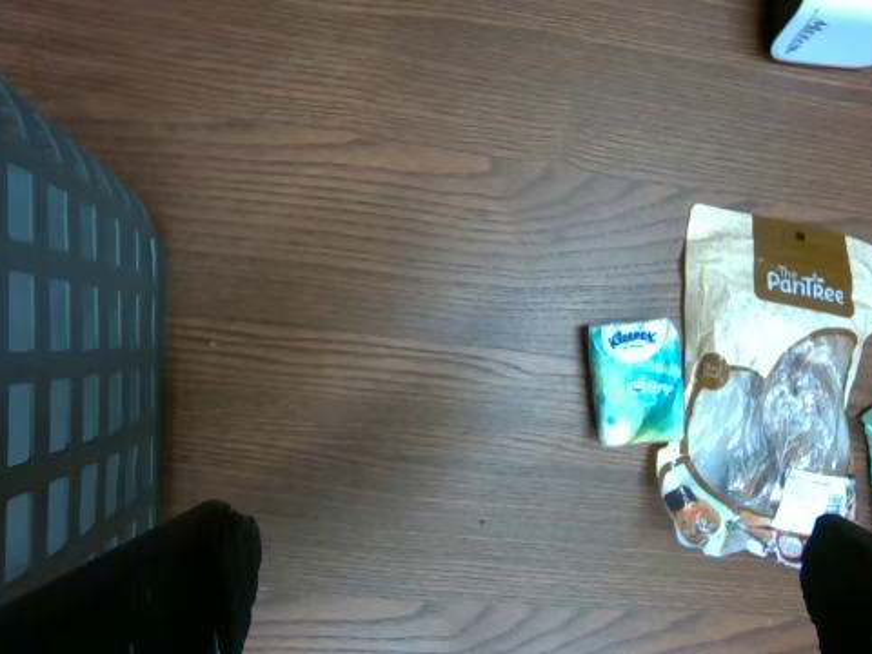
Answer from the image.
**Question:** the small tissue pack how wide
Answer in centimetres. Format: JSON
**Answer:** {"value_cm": 5.6}

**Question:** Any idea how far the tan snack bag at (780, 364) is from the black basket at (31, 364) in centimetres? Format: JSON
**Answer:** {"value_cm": 37.7}

